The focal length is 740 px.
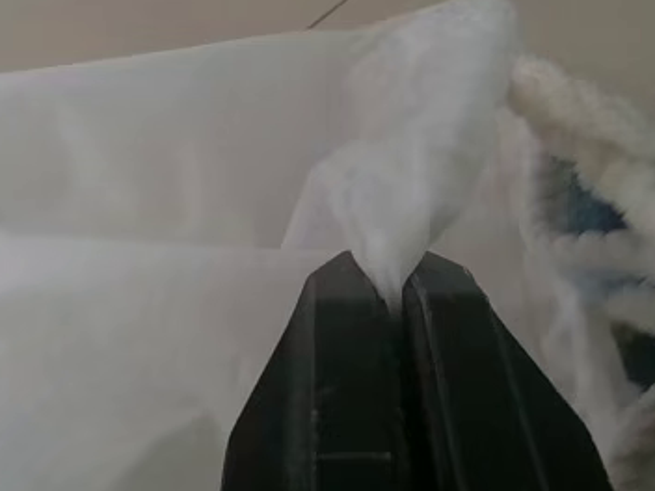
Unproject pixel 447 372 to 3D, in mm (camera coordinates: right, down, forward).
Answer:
(11, 12, 67)

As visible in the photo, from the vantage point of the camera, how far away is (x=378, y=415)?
0.064 metres

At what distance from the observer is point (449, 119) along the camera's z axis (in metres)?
0.094

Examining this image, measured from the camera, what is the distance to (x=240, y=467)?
0.209ft

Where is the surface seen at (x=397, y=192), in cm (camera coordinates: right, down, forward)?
(0.8, -0.6, 8.8)

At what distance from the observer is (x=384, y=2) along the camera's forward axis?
36.8 cm

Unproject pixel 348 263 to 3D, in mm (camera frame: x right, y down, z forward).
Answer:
(2, 2, 83)

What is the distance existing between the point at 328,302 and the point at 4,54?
27.9cm

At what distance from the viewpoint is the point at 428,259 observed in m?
0.086

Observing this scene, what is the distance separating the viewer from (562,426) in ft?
0.213

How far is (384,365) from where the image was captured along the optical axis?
0.226ft

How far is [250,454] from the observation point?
6.4 cm

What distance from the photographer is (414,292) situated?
0.253 ft
